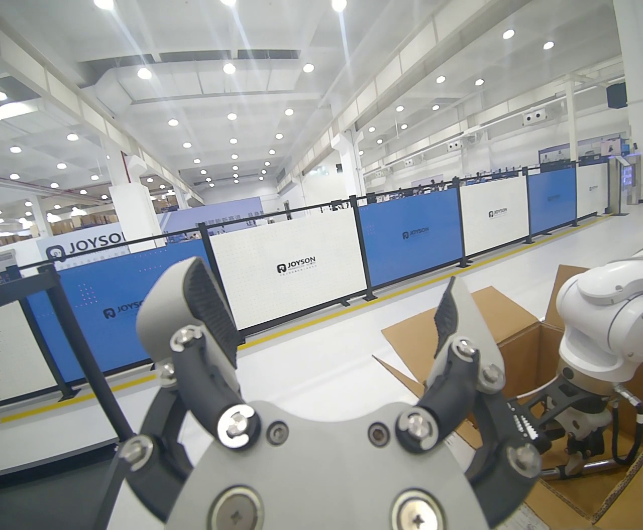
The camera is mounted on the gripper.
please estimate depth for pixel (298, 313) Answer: 2.57 meters.
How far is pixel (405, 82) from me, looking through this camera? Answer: Pixel (405, 82) sits about 8.54 meters away.
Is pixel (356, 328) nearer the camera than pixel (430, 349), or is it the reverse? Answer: Pixel (430, 349) is in front.
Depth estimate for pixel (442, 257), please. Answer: Roughly 3.05 meters from the viewpoint.
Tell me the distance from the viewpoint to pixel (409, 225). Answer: Roughly 2.83 meters from the viewpoint.
